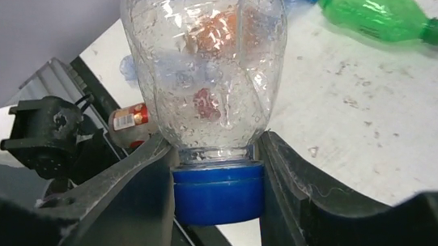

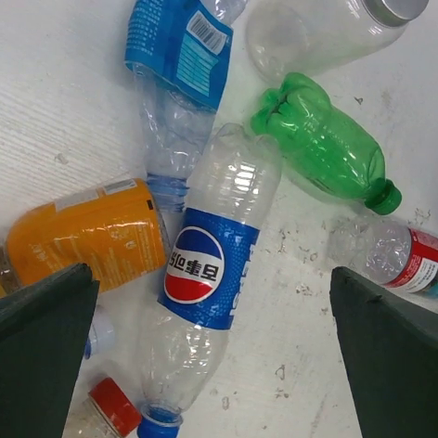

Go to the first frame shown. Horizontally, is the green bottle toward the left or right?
right
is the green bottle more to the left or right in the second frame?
right
